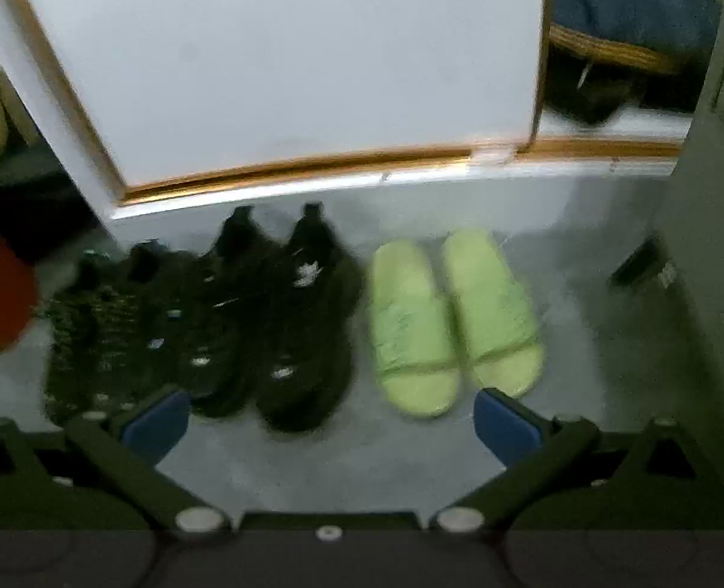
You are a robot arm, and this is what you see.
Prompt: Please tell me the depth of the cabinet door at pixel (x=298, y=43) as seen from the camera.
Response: approximately 0.415m

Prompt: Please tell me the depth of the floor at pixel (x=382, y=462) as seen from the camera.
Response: approximately 0.453m

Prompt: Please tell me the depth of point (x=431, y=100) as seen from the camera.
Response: approximately 0.474m

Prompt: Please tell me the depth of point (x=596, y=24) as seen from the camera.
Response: approximately 0.456m

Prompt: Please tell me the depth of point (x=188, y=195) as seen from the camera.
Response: approximately 0.567m

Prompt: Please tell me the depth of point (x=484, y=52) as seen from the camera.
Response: approximately 0.419m

